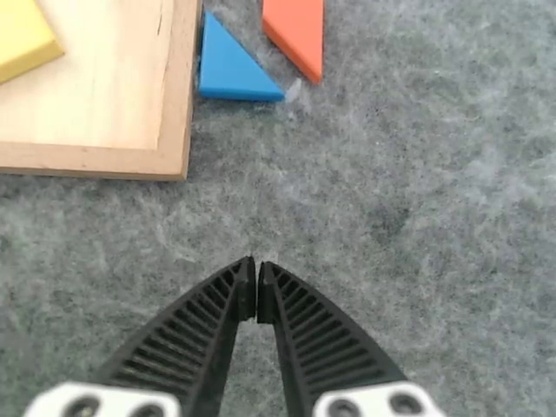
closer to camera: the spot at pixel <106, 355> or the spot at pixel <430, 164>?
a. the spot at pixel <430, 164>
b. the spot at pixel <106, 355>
b
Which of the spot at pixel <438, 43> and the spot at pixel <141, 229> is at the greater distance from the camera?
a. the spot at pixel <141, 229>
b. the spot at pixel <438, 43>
b
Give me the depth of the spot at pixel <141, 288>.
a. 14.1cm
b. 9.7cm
a
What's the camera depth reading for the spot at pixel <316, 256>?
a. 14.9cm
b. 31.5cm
a
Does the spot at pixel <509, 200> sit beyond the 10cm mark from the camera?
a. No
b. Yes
b
